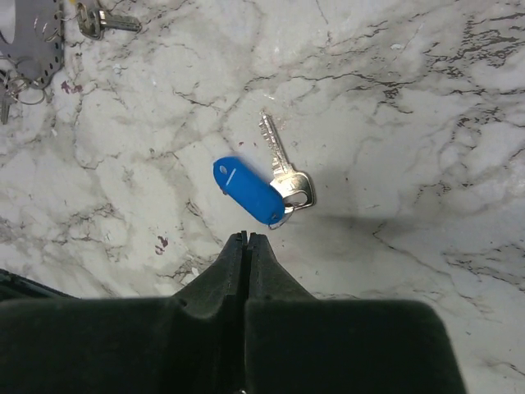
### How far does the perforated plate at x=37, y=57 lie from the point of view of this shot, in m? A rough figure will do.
0.24 m

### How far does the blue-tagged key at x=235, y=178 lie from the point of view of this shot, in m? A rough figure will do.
0.18 m

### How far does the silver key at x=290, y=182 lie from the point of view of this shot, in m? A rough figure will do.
0.17 m

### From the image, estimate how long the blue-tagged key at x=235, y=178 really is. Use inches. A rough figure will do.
2 in

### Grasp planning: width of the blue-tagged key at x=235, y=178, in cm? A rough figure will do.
2 cm

